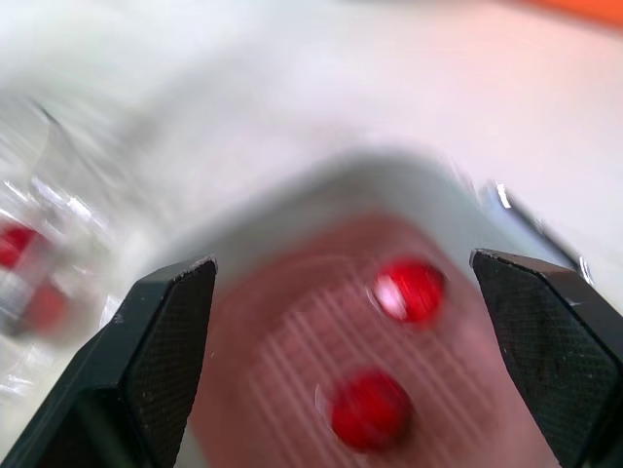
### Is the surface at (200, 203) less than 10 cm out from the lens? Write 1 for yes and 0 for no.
0

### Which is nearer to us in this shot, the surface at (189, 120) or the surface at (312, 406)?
The surface at (312, 406).

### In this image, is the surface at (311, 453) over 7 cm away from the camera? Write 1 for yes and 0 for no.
1

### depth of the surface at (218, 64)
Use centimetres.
30.0 cm.

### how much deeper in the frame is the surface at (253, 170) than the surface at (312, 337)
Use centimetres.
6.5 cm.

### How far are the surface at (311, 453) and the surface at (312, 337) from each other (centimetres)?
4.8 cm.

